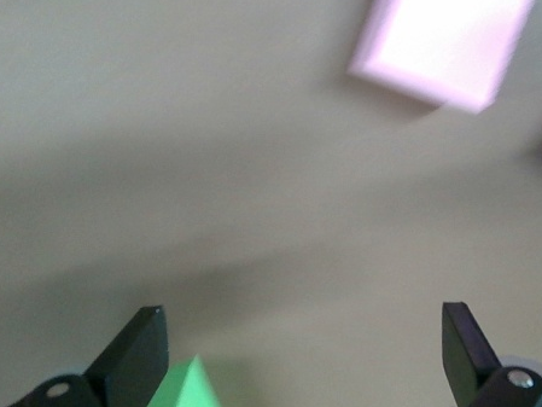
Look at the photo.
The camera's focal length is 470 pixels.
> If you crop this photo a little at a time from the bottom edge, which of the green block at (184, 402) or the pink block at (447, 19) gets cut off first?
the green block
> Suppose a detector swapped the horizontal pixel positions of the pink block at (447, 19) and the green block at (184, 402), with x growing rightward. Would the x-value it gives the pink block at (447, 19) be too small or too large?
too small
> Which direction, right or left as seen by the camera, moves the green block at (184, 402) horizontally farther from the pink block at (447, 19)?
left
